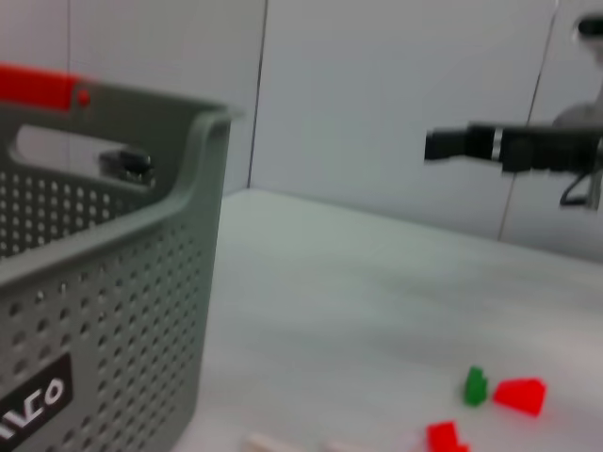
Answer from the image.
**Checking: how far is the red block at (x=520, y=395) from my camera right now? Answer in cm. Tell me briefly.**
Looks like 41.1 centimetres.

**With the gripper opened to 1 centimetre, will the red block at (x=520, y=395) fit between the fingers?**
No.

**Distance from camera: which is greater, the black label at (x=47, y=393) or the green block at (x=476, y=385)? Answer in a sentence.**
The green block is further away.

